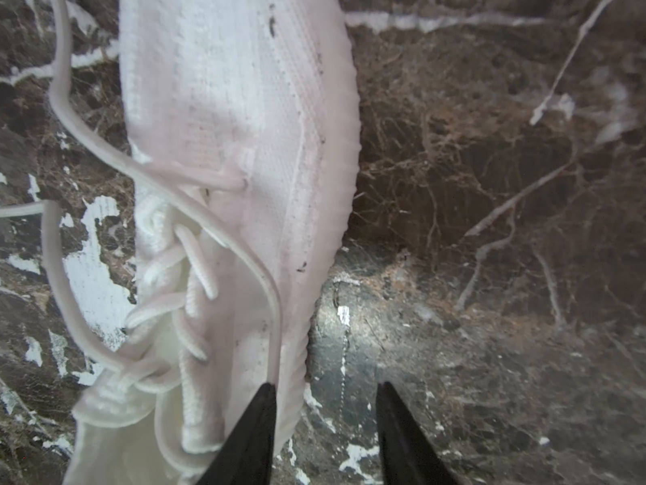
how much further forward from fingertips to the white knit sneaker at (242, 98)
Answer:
4.7 centimeters.
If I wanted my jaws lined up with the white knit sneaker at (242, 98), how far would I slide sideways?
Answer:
2.8 centimeters to the left.
